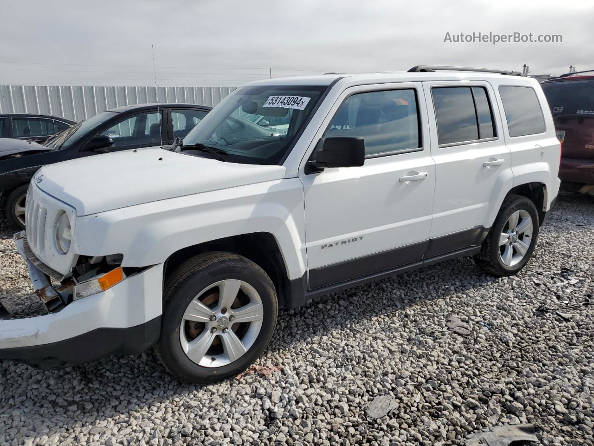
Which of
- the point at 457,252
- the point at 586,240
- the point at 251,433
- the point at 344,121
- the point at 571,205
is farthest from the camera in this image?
the point at 571,205

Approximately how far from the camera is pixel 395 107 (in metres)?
3.67

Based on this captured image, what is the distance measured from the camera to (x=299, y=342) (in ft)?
11.8

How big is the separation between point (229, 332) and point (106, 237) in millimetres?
1013

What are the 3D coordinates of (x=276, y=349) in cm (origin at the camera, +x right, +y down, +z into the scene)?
(-15, 94, 351)

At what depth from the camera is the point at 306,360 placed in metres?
3.35

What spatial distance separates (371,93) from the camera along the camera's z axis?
3568 millimetres

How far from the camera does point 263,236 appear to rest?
10.2ft

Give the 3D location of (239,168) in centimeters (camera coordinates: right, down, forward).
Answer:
(-37, -35, 305)

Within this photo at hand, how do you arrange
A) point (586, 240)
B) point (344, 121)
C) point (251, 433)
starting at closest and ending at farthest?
1. point (251, 433)
2. point (344, 121)
3. point (586, 240)

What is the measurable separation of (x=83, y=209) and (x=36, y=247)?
72 cm

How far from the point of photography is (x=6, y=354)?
2.54 m

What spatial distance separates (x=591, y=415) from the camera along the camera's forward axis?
2.77m

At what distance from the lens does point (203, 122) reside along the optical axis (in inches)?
161

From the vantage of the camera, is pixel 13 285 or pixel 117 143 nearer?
pixel 13 285

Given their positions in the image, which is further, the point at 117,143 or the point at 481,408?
the point at 117,143

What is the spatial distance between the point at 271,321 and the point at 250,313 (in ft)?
0.56

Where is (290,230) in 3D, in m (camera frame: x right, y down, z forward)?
(-0.04, 0.05, 3.09)

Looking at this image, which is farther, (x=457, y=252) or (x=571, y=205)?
(x=571, y=205)

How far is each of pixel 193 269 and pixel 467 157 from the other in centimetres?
253

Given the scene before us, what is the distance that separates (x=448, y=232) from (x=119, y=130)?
4.61 m

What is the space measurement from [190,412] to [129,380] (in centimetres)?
57

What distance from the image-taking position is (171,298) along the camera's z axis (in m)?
2.74
